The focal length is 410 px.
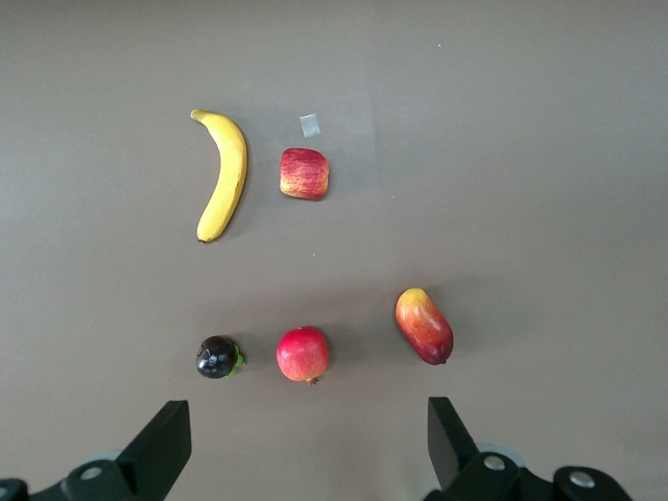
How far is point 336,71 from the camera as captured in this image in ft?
1.90

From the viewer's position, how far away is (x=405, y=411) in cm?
65.7

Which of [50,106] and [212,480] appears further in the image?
[212,480]

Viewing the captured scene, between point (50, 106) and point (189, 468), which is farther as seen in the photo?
point (189, 468)

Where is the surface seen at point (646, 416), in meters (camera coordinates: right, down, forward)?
(0.503, 0.263, 0.653)

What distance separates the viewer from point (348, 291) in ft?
2.06

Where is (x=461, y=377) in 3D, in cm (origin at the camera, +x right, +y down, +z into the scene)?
(20.0, 19.6, 64.6)

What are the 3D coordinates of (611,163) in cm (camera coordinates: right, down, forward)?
(40.4, -13.5, 59.2)

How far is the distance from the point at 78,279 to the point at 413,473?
2.063ft

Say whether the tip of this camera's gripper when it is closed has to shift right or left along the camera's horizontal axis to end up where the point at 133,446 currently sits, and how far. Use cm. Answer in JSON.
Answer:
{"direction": "left", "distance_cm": 5.4}

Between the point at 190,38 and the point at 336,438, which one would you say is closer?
the point at 190,38

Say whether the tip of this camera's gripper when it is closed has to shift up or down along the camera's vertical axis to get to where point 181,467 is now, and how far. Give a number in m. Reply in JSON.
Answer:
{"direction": "down", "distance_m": 0.023}

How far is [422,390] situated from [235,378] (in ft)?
0.99

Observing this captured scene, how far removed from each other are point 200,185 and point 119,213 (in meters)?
0.13

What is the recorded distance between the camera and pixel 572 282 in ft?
2.03

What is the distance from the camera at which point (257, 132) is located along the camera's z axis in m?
0.59

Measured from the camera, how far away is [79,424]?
668mm

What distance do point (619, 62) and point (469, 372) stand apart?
506 mm

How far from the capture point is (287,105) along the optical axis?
1.929 feet

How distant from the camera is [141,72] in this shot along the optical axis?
0.58m

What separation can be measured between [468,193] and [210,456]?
1.960 feet

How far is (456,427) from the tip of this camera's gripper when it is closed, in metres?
0.06

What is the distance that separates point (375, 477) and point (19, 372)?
611mm

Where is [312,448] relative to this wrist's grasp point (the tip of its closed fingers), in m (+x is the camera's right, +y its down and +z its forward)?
(-0.031, 0.259, 0.505)

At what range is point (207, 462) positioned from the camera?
0.68m
